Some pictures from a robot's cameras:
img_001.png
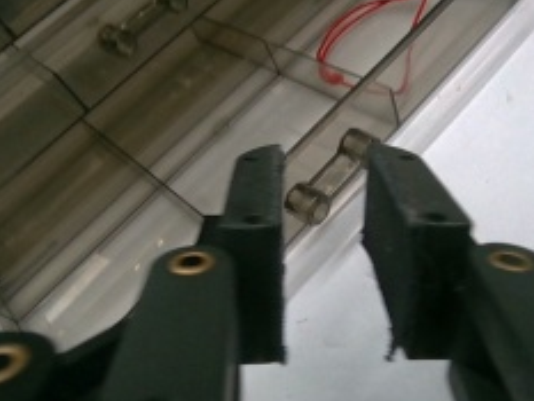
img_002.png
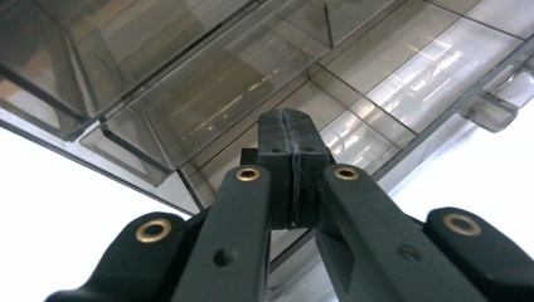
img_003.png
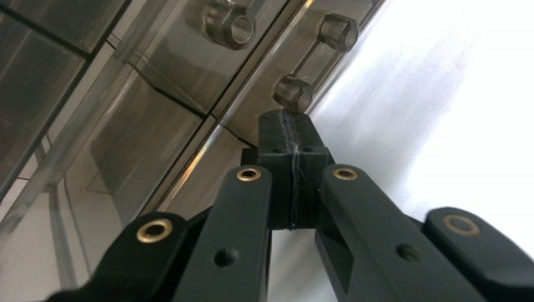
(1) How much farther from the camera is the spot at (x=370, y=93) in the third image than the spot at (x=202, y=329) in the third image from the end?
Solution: 0.035 m.
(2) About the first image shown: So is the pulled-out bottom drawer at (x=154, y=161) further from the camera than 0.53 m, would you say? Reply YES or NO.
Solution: NO.
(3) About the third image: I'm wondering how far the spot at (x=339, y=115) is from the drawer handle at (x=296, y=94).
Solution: Approximately 0.021 m.
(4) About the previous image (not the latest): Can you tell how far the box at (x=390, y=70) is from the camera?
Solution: Approximately 0.128 m.
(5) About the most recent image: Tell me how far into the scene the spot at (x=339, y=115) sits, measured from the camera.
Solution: Approximately 0.102 m.
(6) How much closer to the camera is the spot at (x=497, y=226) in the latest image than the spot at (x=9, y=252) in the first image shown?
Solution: 0.146 m.
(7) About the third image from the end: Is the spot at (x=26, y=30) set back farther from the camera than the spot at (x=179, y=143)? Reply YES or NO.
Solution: NO.
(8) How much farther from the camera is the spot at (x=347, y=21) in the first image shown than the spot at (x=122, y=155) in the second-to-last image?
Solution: 0.150 m.
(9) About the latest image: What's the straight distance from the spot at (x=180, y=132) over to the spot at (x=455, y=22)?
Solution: Approximately 0.096 m.
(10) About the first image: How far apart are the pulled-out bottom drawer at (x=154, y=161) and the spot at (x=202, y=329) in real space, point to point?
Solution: Approximately 0.161 m.
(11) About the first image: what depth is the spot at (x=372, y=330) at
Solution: Approximately 0.135 m.
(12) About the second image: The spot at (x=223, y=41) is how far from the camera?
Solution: Approximately 0.071 m.
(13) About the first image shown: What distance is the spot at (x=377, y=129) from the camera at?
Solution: Approximately 0.169 m.
